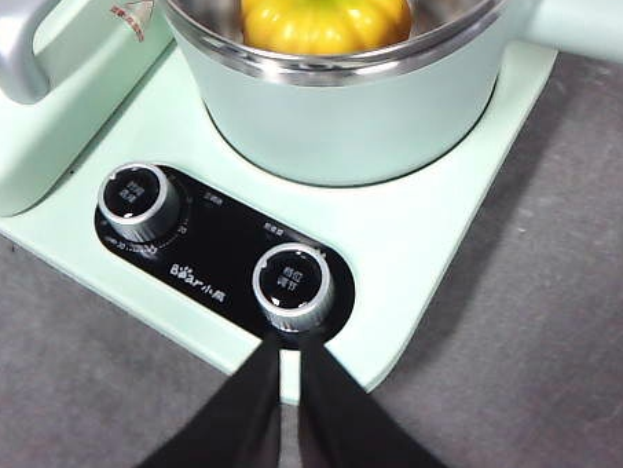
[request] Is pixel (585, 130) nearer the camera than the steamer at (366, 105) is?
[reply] no
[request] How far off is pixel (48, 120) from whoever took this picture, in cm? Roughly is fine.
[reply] The depth of pixel (48, 120) is 29 centimetres.
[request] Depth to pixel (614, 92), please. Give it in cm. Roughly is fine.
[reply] The camera sees pixel (614, 92) at a depth of 36 centimetres.
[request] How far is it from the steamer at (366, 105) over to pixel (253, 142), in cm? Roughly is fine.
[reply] The actual distance between the steamer at (366, 105) and pixel (253, 142) is close to 7 centimetres.
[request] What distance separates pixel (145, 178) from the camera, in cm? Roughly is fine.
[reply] Pixel (145, 178) sits 28 centimetres from the camera.
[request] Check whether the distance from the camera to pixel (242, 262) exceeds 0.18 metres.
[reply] yes
